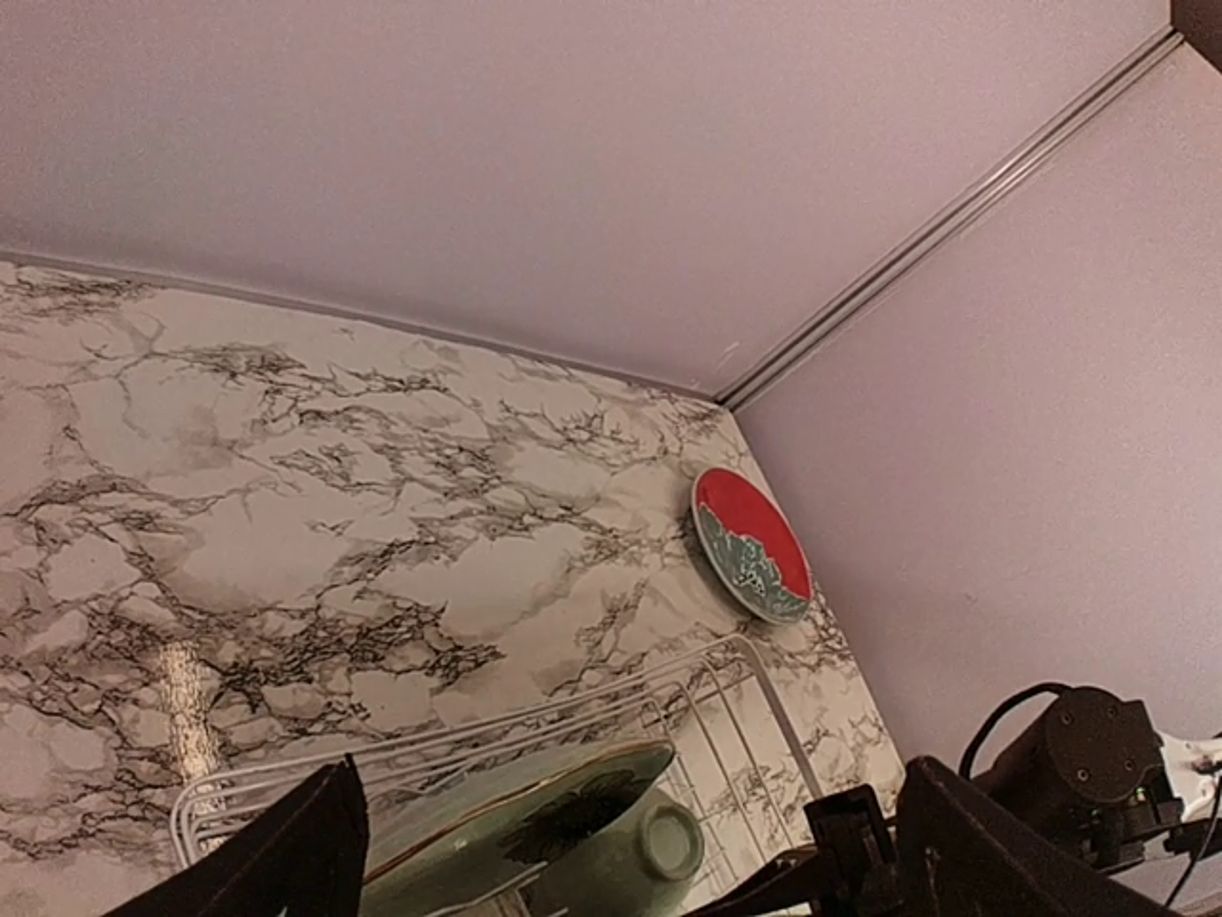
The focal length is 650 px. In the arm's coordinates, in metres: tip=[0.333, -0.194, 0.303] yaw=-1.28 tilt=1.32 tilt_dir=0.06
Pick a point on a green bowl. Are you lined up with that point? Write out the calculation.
Green bowl: at (659, 841)
Spot straight below the gripper: (253, 883)
Error right in the image: about 0.213 m
Error up in the image: about 0.062 m
Image right, in the arm's axes = (cos(yaw), sin(yaw)) = (cos(-1.28), sin(-1.28)) = (0.287, -0.958)
Image up, in the arm's axes = (-sin(yaw), cos(yaw)) = (0.958, 0.287)
Move = error right * image right + error up * image up = 0.213 * (0.287, -0.958) + 0.062 * (0.958, 0.287) = (0.121, -0.186) m
Goal = tip + move = (0.333, -0.194) + (0.121, -0.186) = (0.454, -0.380) m
Distance to move = sqrt(0.121^2 + (-0.186)^2) = 0.222 m
Lined up (within 0.02 m)? 0.222 >= 0.02, so no
